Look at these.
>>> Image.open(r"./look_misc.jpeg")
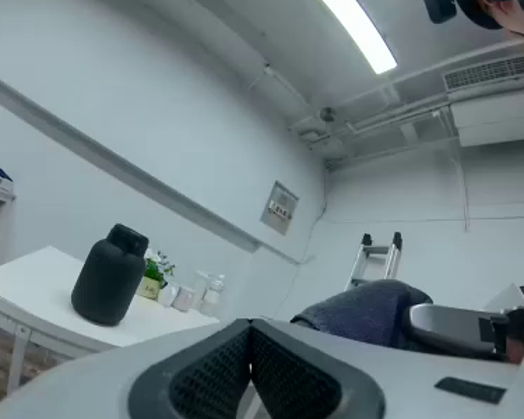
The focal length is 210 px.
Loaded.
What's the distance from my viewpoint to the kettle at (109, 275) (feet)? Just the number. 1.2
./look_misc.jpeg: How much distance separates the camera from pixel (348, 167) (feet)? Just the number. 10.3
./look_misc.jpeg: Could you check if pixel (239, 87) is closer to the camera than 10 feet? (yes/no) Yes
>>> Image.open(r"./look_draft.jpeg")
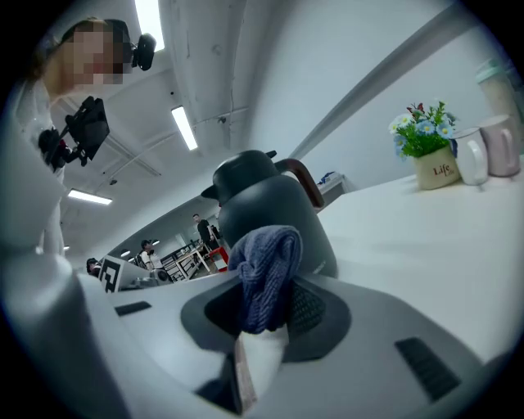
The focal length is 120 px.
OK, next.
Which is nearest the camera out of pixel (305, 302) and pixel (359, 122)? pixel (305, 302)
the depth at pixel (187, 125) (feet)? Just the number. 5.9
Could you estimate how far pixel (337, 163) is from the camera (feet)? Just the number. 5.2
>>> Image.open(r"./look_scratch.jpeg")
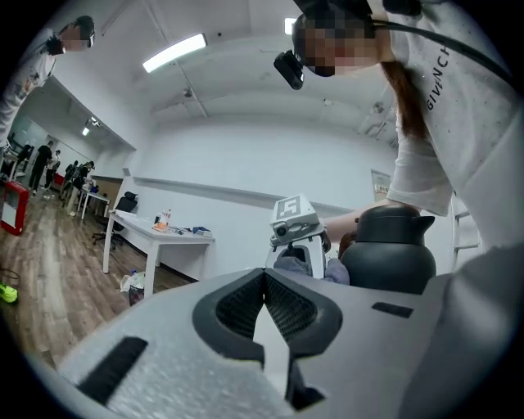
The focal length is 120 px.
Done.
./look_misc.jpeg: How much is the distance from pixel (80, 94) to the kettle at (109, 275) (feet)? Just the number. 6.6
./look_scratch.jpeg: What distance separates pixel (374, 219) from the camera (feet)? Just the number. 0.4
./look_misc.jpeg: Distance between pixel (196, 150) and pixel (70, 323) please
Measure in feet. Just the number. 6.4
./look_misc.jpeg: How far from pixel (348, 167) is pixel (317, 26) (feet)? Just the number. 6.5
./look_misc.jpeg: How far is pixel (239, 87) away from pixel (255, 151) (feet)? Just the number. 2.8
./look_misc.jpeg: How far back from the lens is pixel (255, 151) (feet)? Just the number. 8.2
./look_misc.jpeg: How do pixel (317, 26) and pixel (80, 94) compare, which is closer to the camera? pixel (80, 94)
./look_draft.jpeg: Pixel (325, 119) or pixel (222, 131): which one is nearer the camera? pixel (325, 119)
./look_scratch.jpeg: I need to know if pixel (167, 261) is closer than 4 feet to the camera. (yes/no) No
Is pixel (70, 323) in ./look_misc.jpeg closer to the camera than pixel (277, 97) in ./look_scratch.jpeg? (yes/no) Yes
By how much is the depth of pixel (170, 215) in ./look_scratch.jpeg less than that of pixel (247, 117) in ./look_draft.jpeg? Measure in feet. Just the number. 3.9
